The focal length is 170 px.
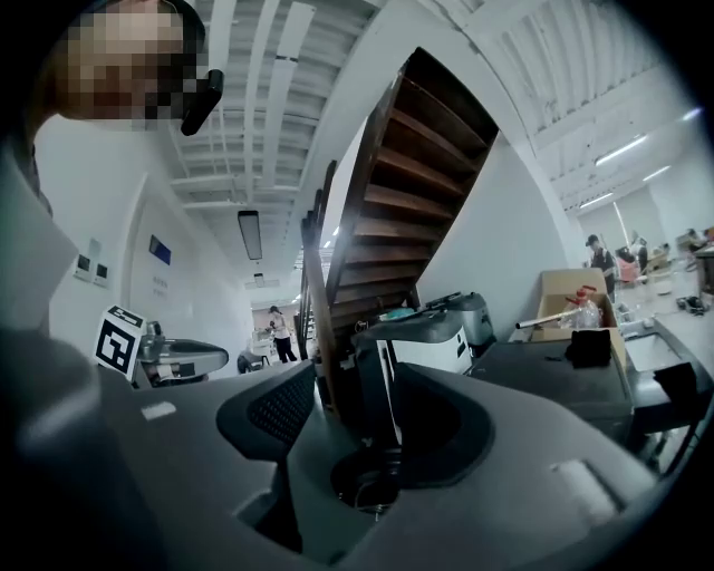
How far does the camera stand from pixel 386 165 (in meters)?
0.986

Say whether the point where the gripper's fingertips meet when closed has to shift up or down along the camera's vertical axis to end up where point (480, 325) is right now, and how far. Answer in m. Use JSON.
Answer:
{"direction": "down", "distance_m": 0.314}

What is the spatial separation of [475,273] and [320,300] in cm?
167.1

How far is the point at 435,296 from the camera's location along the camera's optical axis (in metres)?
2.021

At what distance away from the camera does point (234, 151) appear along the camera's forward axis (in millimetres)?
983

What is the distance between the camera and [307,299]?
2.404 metres

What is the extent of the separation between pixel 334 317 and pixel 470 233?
1.820 metres

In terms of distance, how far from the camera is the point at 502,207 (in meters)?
1.231

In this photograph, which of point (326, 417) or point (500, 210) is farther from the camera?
point (326, 417)

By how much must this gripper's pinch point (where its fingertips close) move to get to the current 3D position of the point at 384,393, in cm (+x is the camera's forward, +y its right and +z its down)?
(80.2, 18.3, 62.3)

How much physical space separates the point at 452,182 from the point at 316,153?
1278 millimetres

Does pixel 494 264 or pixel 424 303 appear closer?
pixel 494 264

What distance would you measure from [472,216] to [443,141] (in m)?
0.822

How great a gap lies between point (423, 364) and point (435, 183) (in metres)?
1.392

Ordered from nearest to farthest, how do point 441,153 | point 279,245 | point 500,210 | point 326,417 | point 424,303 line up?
point 441,153, point 500,210, point 326,417, point 424,303, point 279,245

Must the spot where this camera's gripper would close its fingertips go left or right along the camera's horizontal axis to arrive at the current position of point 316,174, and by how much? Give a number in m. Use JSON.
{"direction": "left", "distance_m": 0.324}

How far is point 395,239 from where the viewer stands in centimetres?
156.5

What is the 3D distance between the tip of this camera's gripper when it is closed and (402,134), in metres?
1.328

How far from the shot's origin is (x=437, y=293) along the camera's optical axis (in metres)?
1.984

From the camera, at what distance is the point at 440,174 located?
1.284m

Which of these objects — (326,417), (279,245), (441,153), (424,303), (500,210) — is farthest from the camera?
(279,245)

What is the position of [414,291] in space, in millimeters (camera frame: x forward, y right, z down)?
(2318, 839, 140)

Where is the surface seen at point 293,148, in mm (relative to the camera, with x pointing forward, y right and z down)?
(1181, -525, -1141)

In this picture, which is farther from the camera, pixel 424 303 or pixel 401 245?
pixel 424 303

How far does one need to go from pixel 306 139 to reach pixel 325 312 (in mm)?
1634

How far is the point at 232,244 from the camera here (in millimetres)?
2375

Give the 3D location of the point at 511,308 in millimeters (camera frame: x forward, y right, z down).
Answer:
(1265, 1493, 254)
